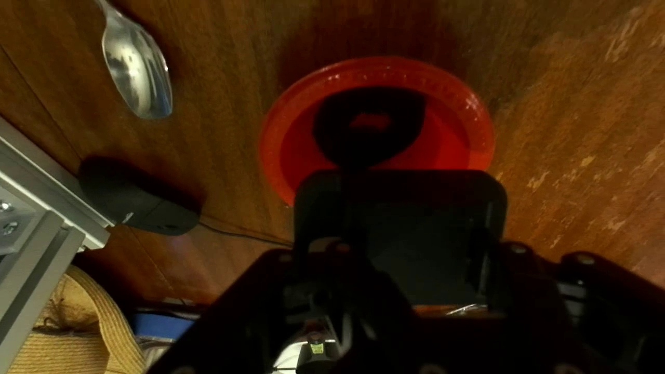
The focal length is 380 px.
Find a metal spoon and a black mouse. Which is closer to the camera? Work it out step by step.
Metal spoon: at (132, 53), depth ≈ 23.5 cm
Black mouse: at (132, 198), depth ≈ 32.4 cm
Depths: 23.5 < 32.4
Closer to the camera: metal spoon
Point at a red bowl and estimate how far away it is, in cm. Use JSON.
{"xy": [453, 144], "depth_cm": 27.3}
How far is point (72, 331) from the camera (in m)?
0.451
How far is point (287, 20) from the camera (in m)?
0.230
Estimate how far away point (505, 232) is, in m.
0.385
